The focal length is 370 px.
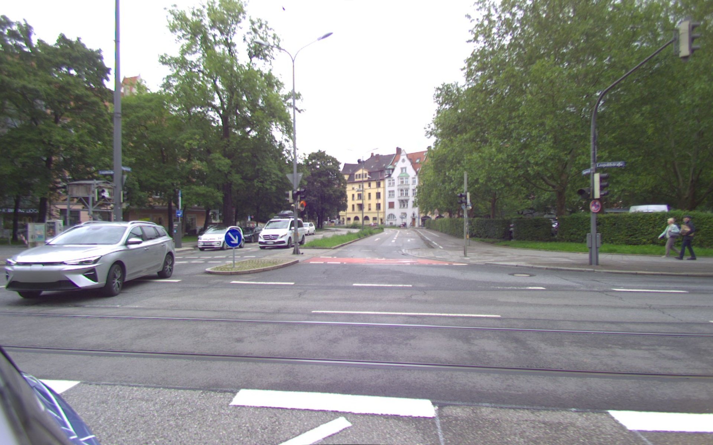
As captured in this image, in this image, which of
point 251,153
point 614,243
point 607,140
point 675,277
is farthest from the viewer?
point 251,153

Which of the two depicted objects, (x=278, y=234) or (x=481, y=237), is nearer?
(x=278, y=234)

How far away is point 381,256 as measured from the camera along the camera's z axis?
16884 mm

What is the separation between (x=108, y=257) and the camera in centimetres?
760

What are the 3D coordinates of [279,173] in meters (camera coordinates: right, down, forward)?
(-7.31, -4.74, 37.83)

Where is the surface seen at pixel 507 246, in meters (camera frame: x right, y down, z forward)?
(8.78, 1.37, 20.82)

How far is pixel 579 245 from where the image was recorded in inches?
707

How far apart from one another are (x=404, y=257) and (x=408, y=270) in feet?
13.3

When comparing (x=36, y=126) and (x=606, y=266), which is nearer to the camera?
(x=606, y=266)

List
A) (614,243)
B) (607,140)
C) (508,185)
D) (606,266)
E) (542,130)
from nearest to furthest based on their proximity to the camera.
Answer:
(606,266) < (614,243) < (542,130) < (508,185) < (607,140)

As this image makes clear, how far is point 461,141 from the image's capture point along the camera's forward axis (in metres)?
26.0

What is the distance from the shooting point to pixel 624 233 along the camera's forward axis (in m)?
20.1

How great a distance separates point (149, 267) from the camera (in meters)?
9.25

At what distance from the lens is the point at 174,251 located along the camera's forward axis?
10.9 metres

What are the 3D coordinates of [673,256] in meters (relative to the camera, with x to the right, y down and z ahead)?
(12.79, 1.34, 14.70)

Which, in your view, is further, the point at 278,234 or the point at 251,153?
the point at 251,153

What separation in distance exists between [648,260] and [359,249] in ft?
41.7

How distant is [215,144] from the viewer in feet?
136

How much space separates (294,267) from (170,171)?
27404 millimetres

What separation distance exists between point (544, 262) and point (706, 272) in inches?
171

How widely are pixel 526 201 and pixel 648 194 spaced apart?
780 inches

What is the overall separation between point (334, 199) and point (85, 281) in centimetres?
7237

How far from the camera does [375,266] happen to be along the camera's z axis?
12.7 metres
